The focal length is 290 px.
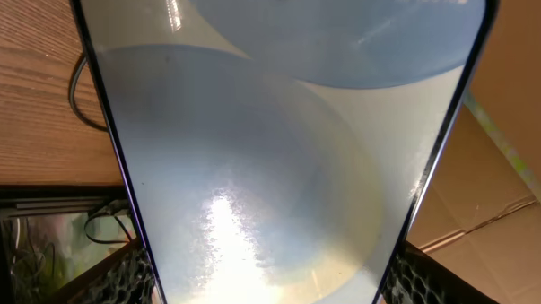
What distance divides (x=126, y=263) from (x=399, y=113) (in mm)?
77

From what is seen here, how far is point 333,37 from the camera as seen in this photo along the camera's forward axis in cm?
5.8

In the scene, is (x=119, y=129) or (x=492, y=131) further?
(x=492, y=131)

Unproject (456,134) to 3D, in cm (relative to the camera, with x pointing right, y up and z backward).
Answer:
(59.5, 5.5, -91.5)

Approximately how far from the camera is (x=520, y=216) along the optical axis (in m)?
0.833

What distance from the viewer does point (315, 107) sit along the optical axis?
0.214 ft

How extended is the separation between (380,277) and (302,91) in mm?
67

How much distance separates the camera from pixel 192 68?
0.200 feet

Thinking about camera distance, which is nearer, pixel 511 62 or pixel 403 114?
pixel 403 114

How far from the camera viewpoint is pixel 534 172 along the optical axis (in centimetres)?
78.5

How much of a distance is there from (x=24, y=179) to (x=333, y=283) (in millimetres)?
419

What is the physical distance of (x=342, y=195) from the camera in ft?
0.253

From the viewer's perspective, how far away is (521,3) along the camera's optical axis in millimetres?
503

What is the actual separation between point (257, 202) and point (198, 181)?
0.016m

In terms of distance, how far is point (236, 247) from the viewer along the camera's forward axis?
0.088 metres

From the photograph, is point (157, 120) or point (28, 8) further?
point (28, 8)

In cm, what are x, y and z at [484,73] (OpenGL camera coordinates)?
(55.5, 20.3, -73.7)

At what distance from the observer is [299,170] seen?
7.4 cm

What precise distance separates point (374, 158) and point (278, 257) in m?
0.043

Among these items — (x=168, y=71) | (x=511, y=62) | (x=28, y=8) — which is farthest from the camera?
(x=511, y=62)

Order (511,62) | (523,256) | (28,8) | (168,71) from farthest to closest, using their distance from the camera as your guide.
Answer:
(523,256) → (511,62) → (28,8) → (168,71)

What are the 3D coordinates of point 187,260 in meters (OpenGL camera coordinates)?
(-0.026, -0.033, -0.090)
